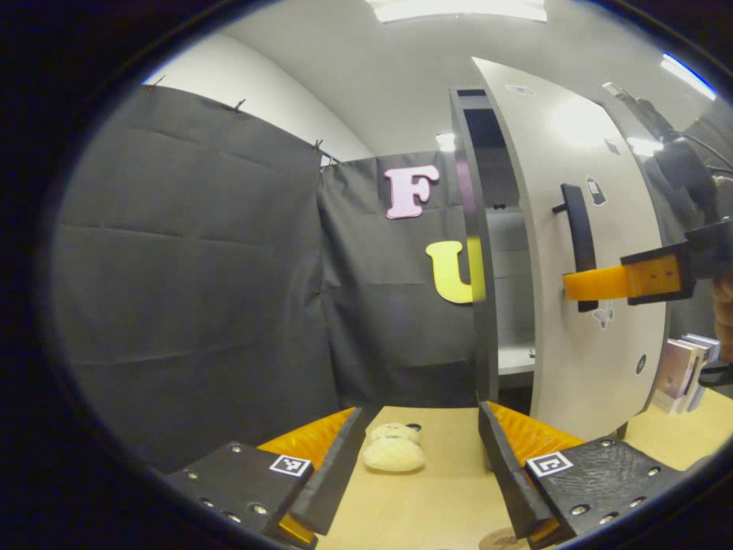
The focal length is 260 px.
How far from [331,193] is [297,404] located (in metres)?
1.085

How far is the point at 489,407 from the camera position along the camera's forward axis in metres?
0.113

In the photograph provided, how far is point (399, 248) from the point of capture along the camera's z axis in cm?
106.2

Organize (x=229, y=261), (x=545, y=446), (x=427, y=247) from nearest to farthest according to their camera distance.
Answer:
1. (x=545, y=446)
2. (x=229, y=261)
3. (x=427, y=247)

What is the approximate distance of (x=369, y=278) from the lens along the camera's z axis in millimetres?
1052

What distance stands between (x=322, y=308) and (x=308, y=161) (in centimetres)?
84.5

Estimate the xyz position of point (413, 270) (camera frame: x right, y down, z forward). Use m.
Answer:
(0.195, -0.020, 1.022)

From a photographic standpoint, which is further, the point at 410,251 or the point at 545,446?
the point at 410,251

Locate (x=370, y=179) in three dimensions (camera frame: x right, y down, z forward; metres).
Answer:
(0.001, -0.547, 1.194)

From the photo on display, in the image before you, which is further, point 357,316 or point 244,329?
point 357,316

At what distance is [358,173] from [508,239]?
915mm

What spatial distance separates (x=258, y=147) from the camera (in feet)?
2.849

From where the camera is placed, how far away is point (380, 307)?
1.022 metres

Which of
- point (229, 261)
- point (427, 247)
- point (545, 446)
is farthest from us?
point (427, 247)

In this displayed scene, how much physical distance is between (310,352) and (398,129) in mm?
2947

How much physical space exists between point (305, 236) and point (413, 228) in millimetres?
487

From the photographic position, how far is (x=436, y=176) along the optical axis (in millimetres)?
1096

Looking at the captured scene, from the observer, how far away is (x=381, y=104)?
2.128 m

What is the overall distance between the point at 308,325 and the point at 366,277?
34.0cm

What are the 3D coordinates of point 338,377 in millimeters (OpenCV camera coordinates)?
(-143, 520, 1048)

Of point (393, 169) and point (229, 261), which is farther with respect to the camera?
point (393, 169)

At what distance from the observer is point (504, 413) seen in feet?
0.329

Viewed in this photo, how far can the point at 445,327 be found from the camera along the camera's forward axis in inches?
36.83
